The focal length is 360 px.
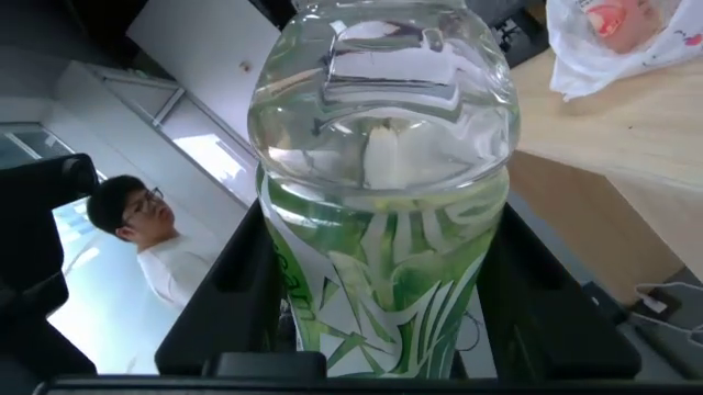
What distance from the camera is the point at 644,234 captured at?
118.8cm

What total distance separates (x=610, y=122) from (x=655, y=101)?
0.05 m

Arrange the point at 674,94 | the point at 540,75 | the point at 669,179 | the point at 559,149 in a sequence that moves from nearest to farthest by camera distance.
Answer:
the point at 669,179
the point at 674,94
the point at 559,149
the point at 540,75

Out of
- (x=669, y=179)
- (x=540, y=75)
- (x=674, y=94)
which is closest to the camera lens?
(x=669, y=179)

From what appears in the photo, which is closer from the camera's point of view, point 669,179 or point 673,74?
point 669,179

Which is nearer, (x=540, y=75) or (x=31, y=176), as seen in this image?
(x=31, y=176)

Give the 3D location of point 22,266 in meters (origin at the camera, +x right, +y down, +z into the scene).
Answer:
(-0.199, 0.043, 0.219)

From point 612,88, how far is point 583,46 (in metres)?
0.09

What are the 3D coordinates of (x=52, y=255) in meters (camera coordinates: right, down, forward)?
(-0.198, 0.039, 0.239)

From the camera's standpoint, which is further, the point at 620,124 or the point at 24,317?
the point at 620,124

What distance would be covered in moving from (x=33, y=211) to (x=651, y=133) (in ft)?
1.78

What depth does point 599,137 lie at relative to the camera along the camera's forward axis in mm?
448

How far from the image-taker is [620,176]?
38.1 cm

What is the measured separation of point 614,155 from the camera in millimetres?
403

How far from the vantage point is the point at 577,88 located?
519 millimetres

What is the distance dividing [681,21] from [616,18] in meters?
0.16

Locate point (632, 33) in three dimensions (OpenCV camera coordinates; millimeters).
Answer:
(410, -238, 529)

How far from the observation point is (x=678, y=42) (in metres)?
0.41

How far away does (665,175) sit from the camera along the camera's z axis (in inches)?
12.95

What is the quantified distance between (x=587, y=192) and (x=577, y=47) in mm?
841

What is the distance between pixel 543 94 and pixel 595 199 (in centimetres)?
73.4

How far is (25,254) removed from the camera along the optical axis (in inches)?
8.75

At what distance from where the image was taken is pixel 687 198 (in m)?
0.30
